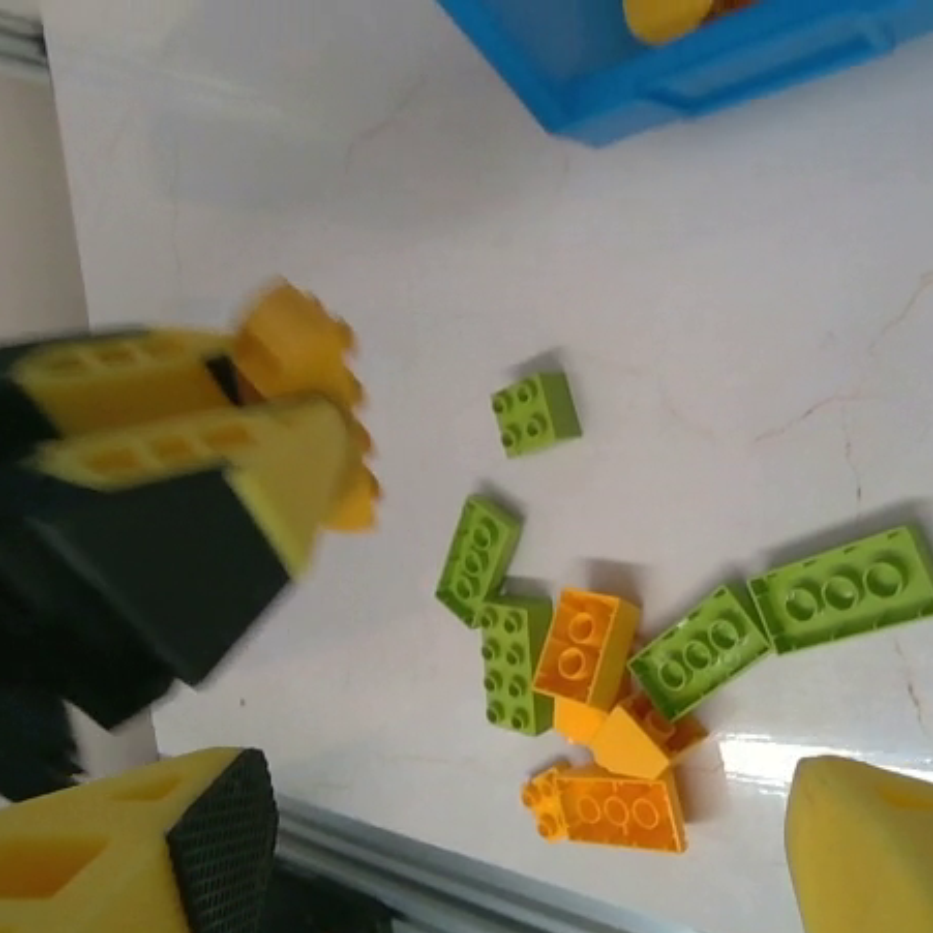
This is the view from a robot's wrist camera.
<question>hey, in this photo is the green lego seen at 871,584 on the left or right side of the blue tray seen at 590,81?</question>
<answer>right</answer>
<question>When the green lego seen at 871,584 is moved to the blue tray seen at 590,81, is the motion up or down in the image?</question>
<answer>up</answer>
